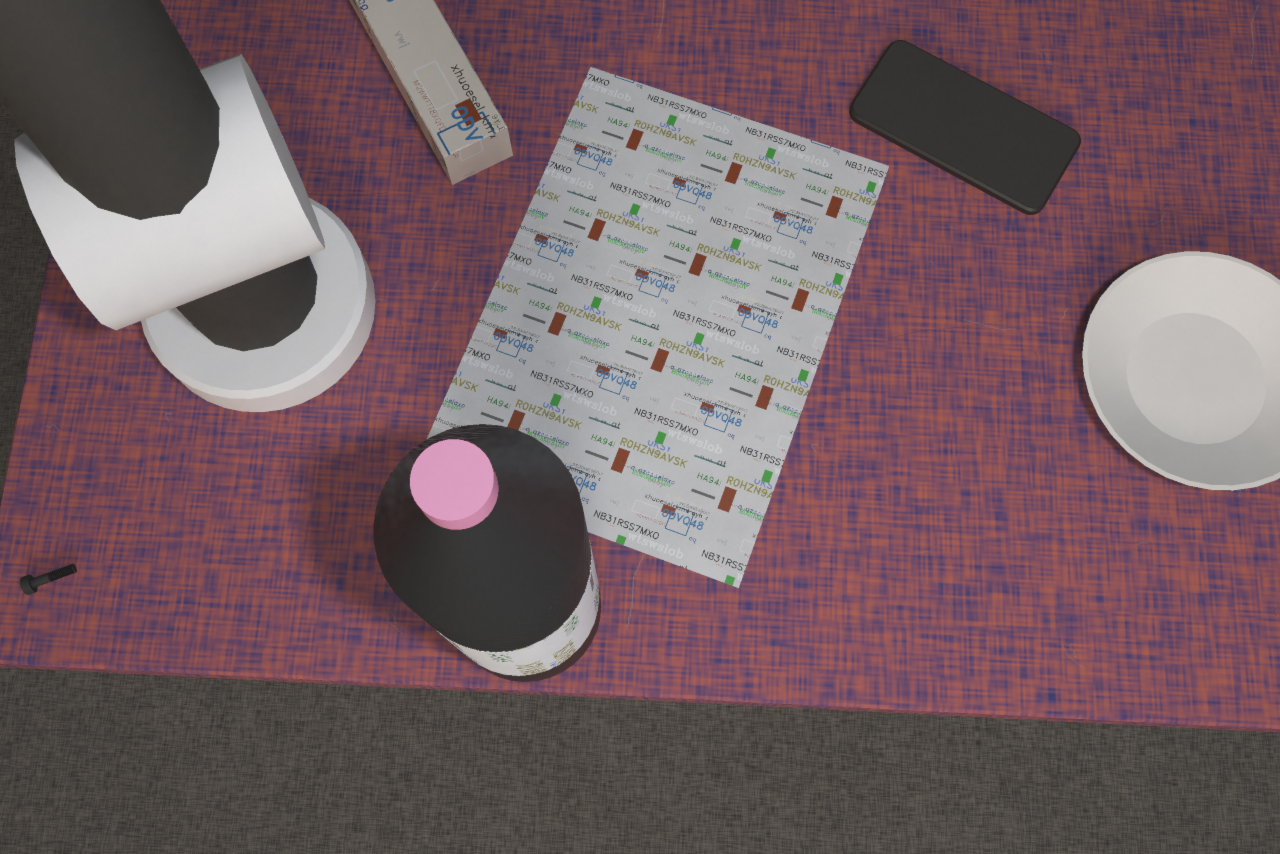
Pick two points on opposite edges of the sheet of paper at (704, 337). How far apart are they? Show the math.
Physical size ≈ 20.9 cm
Opposite edges: (503, 266), (813, 376)
Size in pixels = sqrt((813 - 503)^2 + (376 - 266)^2) = 329 px
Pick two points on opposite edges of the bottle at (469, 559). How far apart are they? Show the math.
Physical size ≈ 8.5 cm
Opposite edges: (385, 577), (588, 535)
Size in pixels = sqrt((588 - 385)^2 + (577 - 535)^2) = 207 px
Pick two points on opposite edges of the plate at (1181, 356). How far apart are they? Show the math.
Physical size ≈ 14.7 cm
Opposite edges: (1181, 252), (1181, 482)
Size in pixels = 482 - 252 = 230 px
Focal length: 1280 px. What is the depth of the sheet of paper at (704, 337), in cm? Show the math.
Depth = focal length * physical size / size in pixels = 1280 * 20.9 / 329 = 81.3 cm
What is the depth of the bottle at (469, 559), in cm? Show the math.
Depth = focal length * physical size / size in pixels = 1280 * 8.5 / 207 = 52.6 cm
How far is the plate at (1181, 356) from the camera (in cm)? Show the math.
Depth = focal length * physical size / size in pixels = 1280 * 14.7 / 230 = 81.8 cm
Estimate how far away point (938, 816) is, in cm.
143.9
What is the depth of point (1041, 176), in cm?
82.5
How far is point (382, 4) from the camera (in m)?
0.83
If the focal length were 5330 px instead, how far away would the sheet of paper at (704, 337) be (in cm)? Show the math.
Depth = focal length * physical size / size in pixels = 5330 * 20.9 / 329 = 338.6 cm
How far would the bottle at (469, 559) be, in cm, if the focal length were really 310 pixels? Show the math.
Depth = focal length * physical size / size in pixels = 310 * 8.5 / 207 = 12.7 cm
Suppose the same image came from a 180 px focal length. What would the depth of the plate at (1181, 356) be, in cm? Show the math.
Depth = focal length * physical size / size in pixels = 180 * 14.7 / 230 = 11.5 cm
